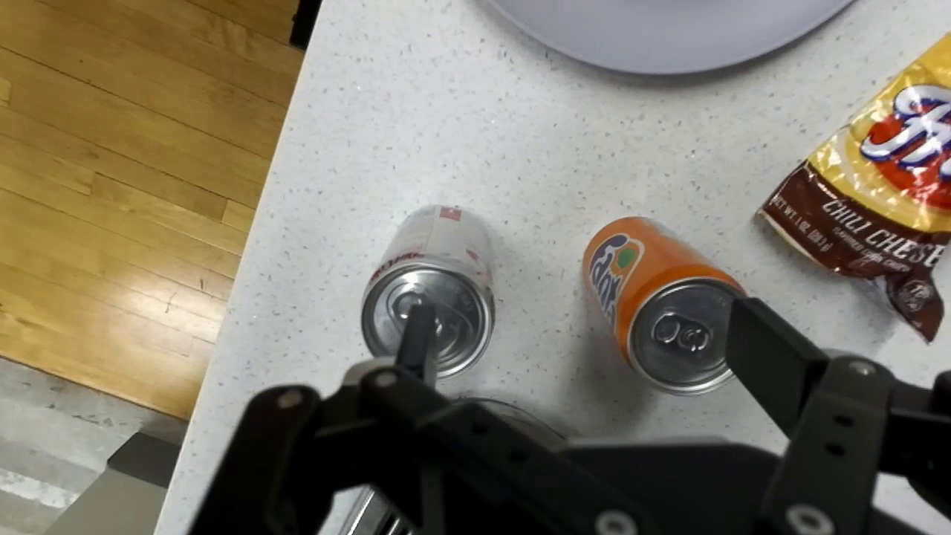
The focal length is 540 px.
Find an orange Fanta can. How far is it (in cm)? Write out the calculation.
Location: (654, 264)
Opposite edges: (623, 358), (699, 254)
Span in the image = √((699 - 623)² + (358 - 254)²) = 129 px
Real span ≈ 5.7 cm
Distance from the camera = focal length × real span / span in the image = 540 × 5.7 / 129 = 23.9 cm
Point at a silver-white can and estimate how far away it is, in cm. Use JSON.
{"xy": [437, 238], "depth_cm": 24.2}
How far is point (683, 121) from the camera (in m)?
0.299
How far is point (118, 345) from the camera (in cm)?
130.0
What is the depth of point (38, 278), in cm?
124.3
